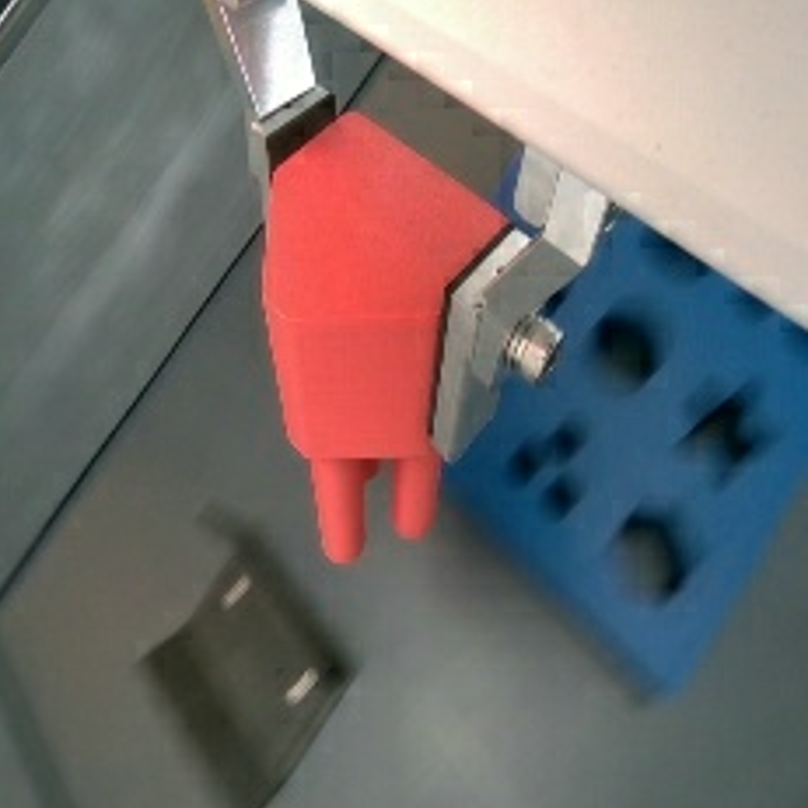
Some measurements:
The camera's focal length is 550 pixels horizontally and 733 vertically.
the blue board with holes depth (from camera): 322 mm.
